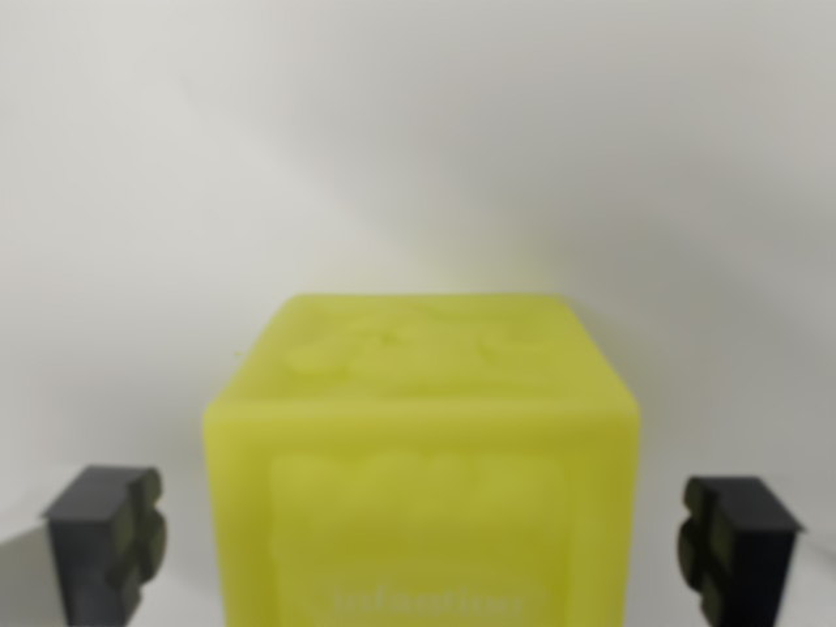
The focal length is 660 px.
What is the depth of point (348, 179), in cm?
12.8
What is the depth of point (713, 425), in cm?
14.2
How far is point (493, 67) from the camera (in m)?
0.122
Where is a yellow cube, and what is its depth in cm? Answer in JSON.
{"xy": [421, 464], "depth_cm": 8.8}
